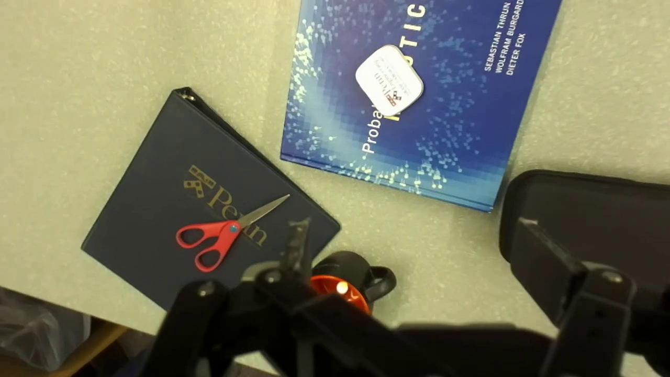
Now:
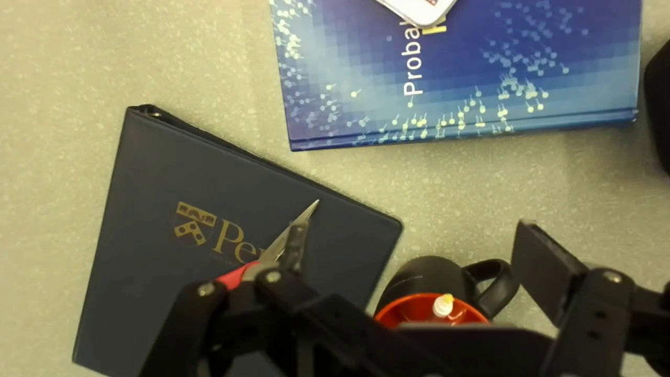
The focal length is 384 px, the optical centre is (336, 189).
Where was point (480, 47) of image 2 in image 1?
[415, 138]
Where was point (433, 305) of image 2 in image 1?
[336, 285]
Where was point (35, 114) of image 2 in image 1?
[96, 61]
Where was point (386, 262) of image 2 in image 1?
[323, 247]
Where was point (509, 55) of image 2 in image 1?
[430, 149]
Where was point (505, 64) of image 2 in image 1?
[427, 154]
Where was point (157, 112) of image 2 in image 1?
[192, 95]
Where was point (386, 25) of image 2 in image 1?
[363, 103]
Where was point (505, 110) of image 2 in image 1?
[419, 181]
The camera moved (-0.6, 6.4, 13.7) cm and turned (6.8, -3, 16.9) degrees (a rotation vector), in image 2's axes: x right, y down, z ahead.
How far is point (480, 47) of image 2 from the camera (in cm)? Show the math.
In image 1: (415, 138)
Lens distortion: small
With the camera's turn undone = (415, 138) rotated by (-6.8, 3, -16.9) degrees = (423, 159)
Parallax in y = 159 - 47 = 112 px
Pixels from centre = 159 - 189 = -30 px
Depth = (focal length × move down - pixels from centre × move ahead) / parallax = (384 × 6.4 - (-30) × 13.7) / 112 = (2457.6 - (-411)) / 112 = 2868.6 / 112 = 25.6 cm
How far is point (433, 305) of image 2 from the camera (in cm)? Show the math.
In image 1: (336, 285)
Lens distortion: small
With the camera's turn undone = (336, 285) rotated by (-6.8, 3, -16.9) degrees = (392, 327)
Parallax in x = 392 - 433 = -41 px
Pixels from centre = 392 - 336 = 56 px
Depth = (focal length × move right - pixels from centre × move ahead) / parallax = (384 × (-0.6) - 56 × 13.7) / (-41) = (-230.4 - 767.2) / (-41) = -997.6 / (-41) = 24.3 cm
